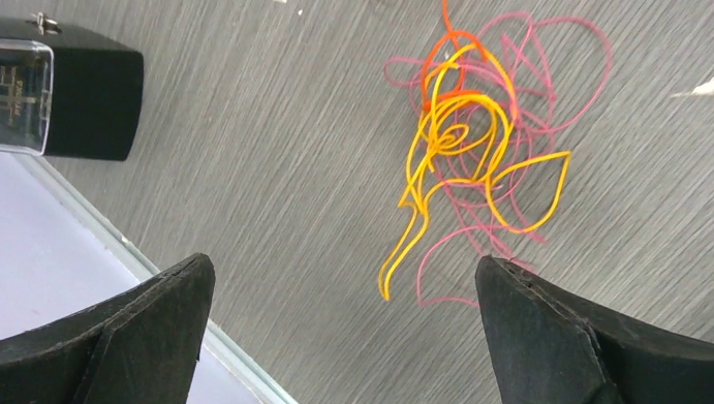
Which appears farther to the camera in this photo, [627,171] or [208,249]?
[208,249]

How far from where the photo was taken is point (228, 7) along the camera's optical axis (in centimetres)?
31.3

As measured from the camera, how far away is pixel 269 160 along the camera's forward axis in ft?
1.044

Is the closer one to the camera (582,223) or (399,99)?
(582,223)

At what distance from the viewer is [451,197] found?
0.876 feet

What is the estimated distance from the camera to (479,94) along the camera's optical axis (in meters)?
0.245

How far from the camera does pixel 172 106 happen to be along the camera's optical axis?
1.144ft

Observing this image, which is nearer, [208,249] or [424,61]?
[424,61]

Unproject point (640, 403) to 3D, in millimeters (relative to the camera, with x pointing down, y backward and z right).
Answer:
(31, -67, 43)

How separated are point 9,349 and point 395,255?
9.11 inches

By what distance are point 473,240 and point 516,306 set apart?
6.02 inches

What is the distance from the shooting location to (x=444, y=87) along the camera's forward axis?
0.847 ft

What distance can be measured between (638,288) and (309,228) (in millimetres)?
201

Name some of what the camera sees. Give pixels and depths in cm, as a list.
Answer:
- black box (26, 87): 30.0 cm

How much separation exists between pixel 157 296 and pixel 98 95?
28.6cm

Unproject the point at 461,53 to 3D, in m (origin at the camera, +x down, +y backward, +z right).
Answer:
(-0.082, -0.249, 0.058)

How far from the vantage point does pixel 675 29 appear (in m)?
0.210

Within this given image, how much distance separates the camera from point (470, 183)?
259 millimetres
